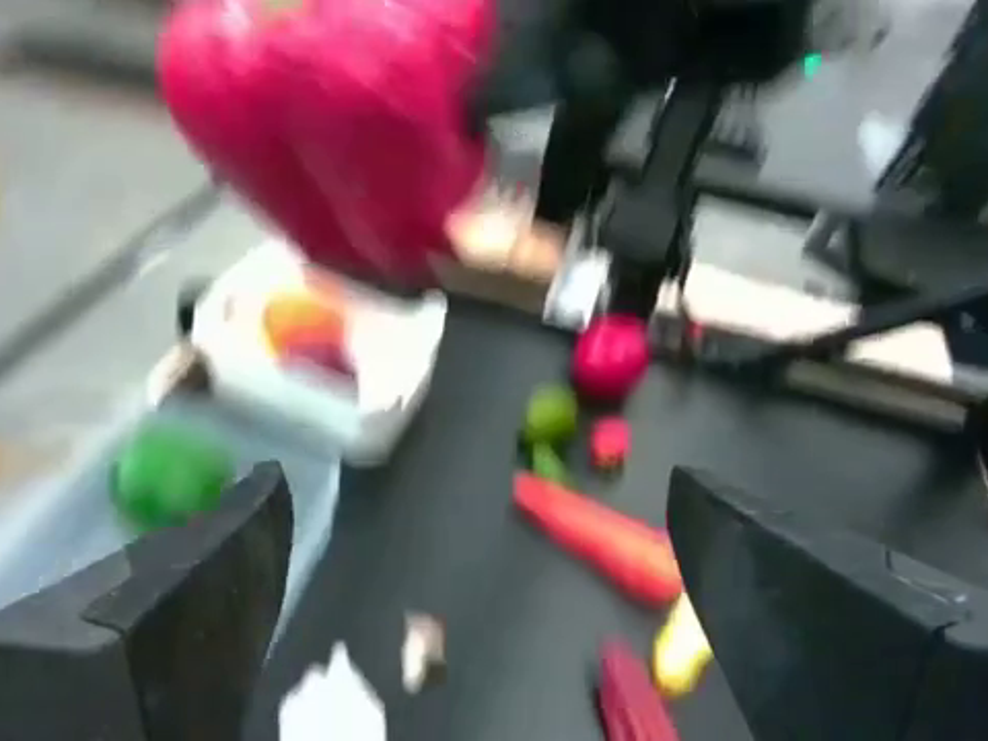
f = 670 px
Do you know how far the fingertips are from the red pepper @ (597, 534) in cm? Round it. 44 cm
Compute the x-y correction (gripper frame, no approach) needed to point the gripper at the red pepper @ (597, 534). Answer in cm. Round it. right: 12 cm, down: 24 cm
